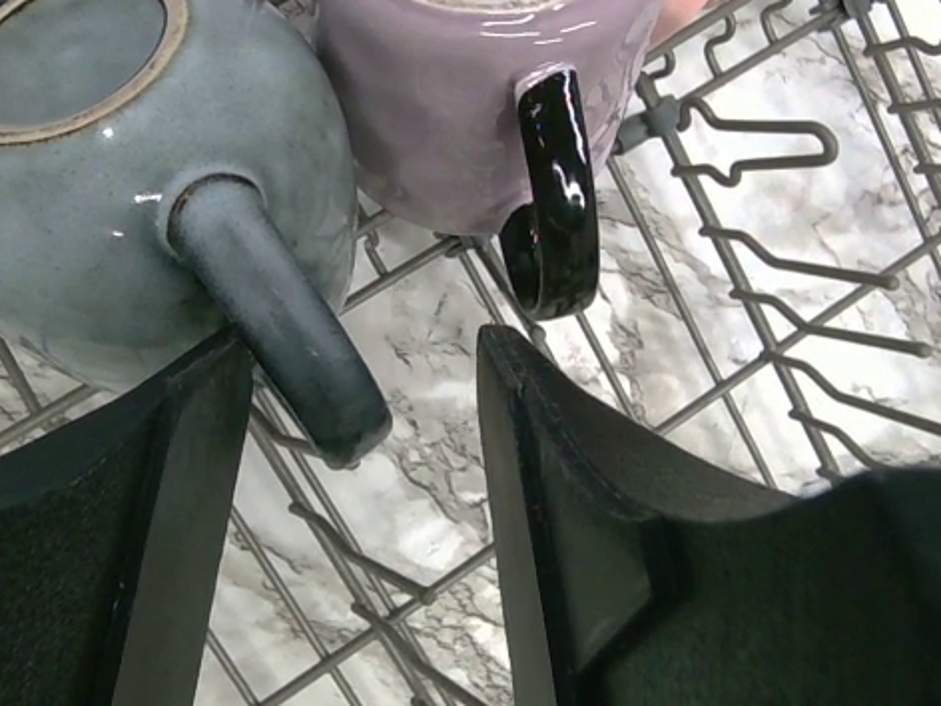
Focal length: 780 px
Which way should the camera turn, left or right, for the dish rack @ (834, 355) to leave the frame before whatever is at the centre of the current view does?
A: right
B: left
B

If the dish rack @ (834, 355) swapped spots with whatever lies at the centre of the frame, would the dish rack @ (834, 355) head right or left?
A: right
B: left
B

